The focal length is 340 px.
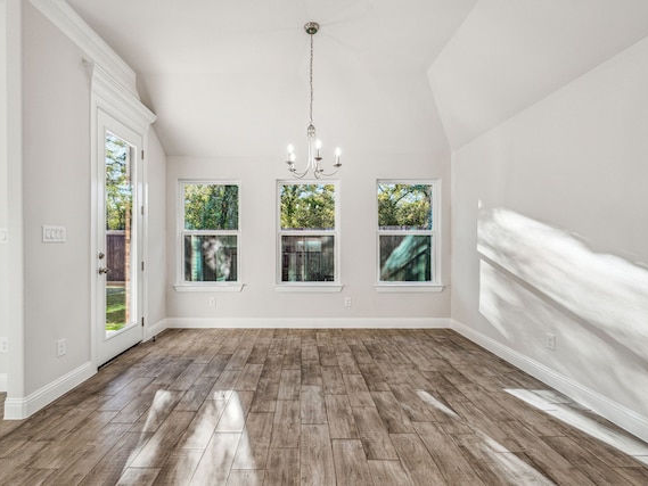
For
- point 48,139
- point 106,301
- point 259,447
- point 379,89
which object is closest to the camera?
point 259,447

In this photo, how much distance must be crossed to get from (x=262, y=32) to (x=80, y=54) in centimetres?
153

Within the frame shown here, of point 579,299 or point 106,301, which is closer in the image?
point 579,299

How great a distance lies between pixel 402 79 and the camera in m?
3.82

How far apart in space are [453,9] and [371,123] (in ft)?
5.30

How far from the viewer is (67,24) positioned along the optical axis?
2657 millimetres

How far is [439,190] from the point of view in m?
4.72

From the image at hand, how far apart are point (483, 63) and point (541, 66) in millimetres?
549

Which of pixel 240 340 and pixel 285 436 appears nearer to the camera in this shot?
pixel 285 436

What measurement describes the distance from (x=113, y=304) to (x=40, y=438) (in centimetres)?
151

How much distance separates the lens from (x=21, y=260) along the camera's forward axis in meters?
2.25

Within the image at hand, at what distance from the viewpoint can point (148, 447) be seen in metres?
1.94

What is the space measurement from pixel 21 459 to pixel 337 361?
7.71ft

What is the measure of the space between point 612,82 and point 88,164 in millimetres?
4035

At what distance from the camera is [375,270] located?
15.3 ft

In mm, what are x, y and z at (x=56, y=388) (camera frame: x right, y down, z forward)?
(-1979, 1078, 2522)

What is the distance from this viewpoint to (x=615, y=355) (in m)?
2.24

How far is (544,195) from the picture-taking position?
2.89 meters

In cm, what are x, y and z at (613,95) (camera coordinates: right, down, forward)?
(193, -99, 228)

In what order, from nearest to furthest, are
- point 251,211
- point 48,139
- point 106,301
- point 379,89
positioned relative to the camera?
point 48,139
point 106,301
point 379,89
point 251,211

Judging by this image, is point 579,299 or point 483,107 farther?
point 483,107

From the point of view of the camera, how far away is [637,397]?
2103 mm

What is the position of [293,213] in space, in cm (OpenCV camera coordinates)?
(-43, -41, 478)
